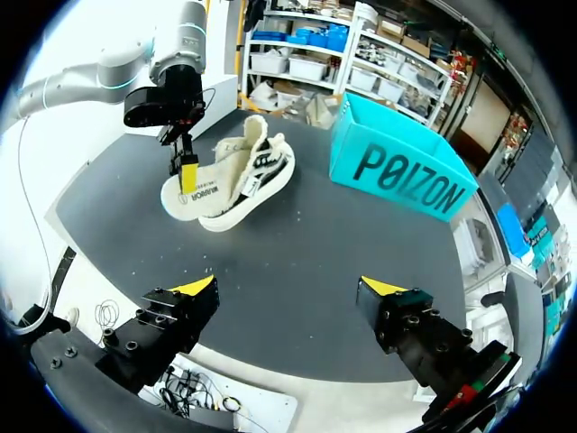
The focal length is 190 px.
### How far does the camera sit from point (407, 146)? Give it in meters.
0.32 meters

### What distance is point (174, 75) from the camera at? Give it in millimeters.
170 millimeters

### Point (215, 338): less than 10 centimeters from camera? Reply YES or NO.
NO

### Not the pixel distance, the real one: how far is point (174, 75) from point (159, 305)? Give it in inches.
11 inches

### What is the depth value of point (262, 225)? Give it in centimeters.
33 centimeters

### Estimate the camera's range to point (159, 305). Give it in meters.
0.06 meters

